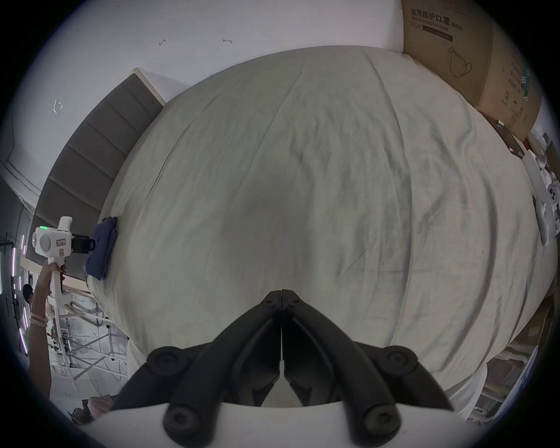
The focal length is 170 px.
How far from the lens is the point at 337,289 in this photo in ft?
0.486

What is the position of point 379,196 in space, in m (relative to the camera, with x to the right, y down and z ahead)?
(0.115, -0.032, 0.169)

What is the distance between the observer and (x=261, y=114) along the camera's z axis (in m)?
0.286

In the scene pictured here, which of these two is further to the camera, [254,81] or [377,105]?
[254,81]

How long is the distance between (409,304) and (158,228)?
0.382 m

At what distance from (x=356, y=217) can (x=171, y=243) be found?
0.868 ft

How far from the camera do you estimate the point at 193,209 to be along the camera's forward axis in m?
0.237

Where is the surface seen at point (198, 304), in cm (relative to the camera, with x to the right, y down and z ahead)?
(-10.4, 10.2, 17.9)

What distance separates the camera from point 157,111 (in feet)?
2.283

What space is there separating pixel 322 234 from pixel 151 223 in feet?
1.011

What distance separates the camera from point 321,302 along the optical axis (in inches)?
5.80

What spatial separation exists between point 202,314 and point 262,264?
103 millimetres

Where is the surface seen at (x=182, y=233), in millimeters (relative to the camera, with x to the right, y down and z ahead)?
(-150, 15, 226)

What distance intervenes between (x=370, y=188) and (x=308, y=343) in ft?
0.579

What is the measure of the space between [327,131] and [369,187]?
115mm

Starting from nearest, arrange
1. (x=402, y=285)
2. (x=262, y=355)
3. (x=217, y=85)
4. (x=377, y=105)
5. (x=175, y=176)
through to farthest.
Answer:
(x=262, y=355) < (x=402, y=285) < (x=377, y=105) < (x=175, y=176) < (x=217, y=85)

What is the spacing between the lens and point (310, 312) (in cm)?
7.7

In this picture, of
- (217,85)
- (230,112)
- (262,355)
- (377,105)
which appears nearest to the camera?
(262,355)

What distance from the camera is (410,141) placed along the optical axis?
0.181 m

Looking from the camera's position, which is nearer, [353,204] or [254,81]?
[353,204]

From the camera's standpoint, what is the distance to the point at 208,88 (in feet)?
1.650

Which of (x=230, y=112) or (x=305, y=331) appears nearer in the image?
(x=305, y=331)

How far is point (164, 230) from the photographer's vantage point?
0.242m
